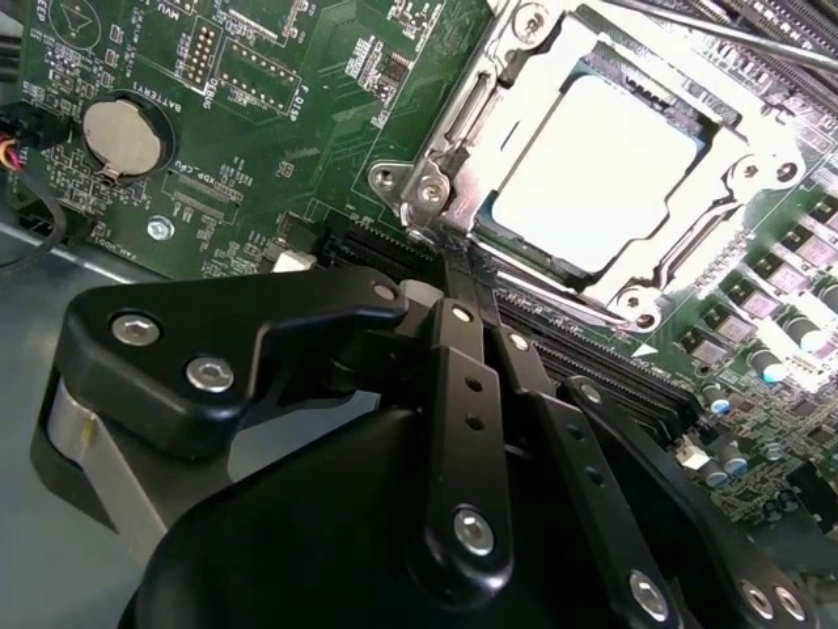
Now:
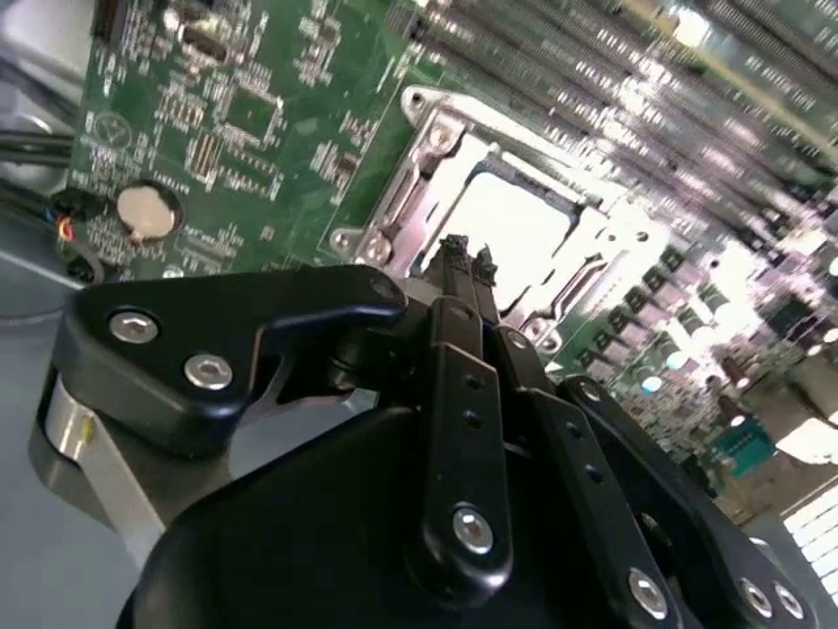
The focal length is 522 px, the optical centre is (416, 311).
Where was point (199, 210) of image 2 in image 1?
[195, 136]
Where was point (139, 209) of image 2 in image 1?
[114, 133]
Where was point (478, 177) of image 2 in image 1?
[578, 82]
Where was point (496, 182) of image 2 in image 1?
[602, 90]
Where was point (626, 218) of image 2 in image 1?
[772, 143]
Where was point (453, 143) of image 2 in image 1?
[547, 31]
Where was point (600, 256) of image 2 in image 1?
[732, 197]
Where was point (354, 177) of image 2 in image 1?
[405, 86]
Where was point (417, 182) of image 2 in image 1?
[493, 91]
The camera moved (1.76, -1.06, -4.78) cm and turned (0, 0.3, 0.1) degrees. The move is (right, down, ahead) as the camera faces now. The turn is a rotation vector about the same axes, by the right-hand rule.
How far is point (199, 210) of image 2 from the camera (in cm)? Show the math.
In image 1: (195, 136)
Lens distortion: small
Corrected for the turn = (195, 136) rotated by (0, -0.3, -0.1) degrees = (191, 136)
Parallax in y = 136 - 210 = -74 px
Pixels from centre = 136 - 311 = -175 px
Depth = (focal length × move down - pixels from centre × move ahead) / parallax = (522 × (-1.06) - (-175) × (-4.78)) / (-74) = (-553.32 - 836.5) / (-74) = -1389.82 / (-74) = 18.8 cm
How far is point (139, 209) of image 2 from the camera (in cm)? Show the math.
In image 1: (114, 133)
Lens distortion: small
Corrected for the turn = (114, 133) rotated by (0, -0.3, -0.1) degrees = (110, 133)
Parallax in y = 133 - 209 = -76 px
Pixels from centre = 133 - 311 = -178 px
Depth = (focal length × move down - pixels from centre × move ahead) / parallax = (522 × (-1.06) - (-178) × (-4.78)) / (-76) = (-553.32 - 850.84) / (-76) = -1404.16 / (-76) = 18.5 cm
